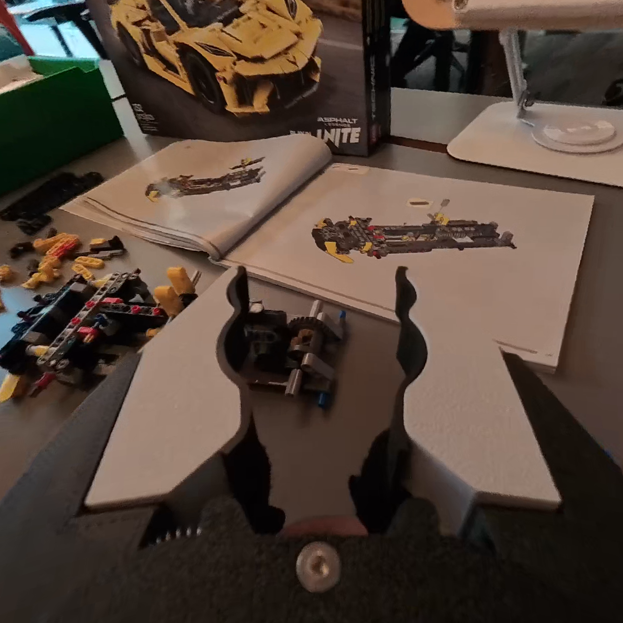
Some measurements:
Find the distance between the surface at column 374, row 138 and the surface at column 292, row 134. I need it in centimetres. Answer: 9.5 cm
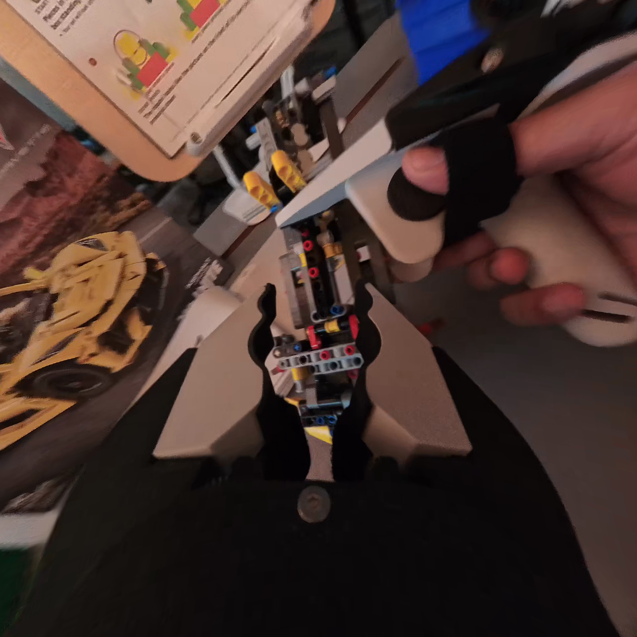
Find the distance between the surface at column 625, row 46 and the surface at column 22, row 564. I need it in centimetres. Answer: 61.1 cm
